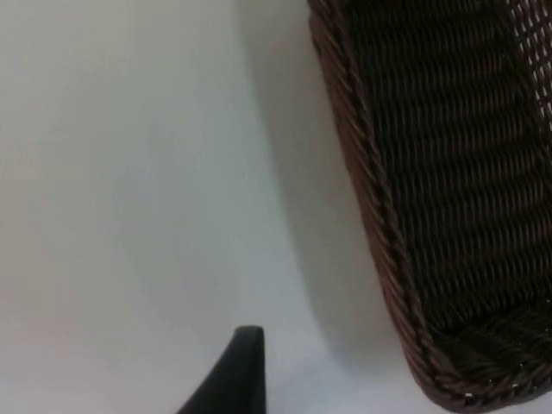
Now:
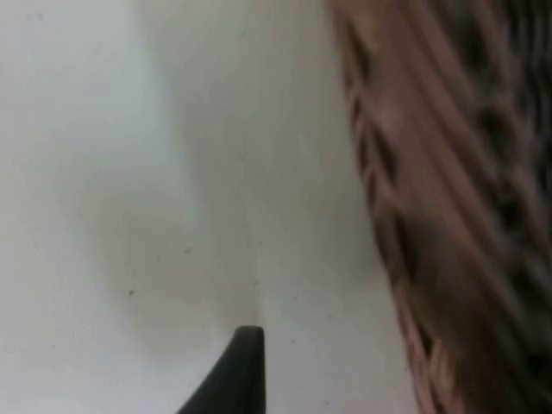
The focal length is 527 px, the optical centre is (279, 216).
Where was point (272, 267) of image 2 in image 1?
[306, 169]
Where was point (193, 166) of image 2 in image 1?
[275, 128]
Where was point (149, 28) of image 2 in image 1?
[260, 80]
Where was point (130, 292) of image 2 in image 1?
[250, 171]
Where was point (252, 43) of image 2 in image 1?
[298, 85]
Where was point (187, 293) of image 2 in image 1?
[272, 174]
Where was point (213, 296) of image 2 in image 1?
[282, 177]
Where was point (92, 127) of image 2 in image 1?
[240, 111]
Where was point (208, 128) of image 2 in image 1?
[281, 114]
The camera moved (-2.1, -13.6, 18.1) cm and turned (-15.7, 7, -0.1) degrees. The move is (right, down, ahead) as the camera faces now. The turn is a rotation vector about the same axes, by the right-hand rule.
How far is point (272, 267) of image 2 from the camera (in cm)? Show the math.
Same point in image 1: (306, 169)
Lens distortion: small
Corrected for the turn = (306, 169) rotated by (15.7, -7, 0.1) degrees = (241, 16)
Shift in y = 16 - 267 = -251 px
Pixels from centre = 16 - 216 = -200 px
Depth = (focal length * move down - pixels from centre * move ahead) / shift = (527 * (-13.6) - (-200) * 18.1) / (-251) = (-7167.2 - (-3620)) / (-251) = -3547.2 / (-251) = 14.1 cm
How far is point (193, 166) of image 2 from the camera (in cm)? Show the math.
Same point in image 1: (275, 128)
Lens distortion: small
Corrected for the turn = (275, 128) rotated by (15.7, -7, 0.1) degrees = (207, -34)
Shift in y = -34 - 166 = -200 px
Pixels from centre = -34 - 216 = -250 px
Depth = (focal length * move down - pixels from centre * move ahead) / shift = (527 * (-13.6) - (-250) * 18.1) / (-200) = (-7167.2 - (-4525)) / (-200) = -2642.2 / (-200) = 13.2 cm
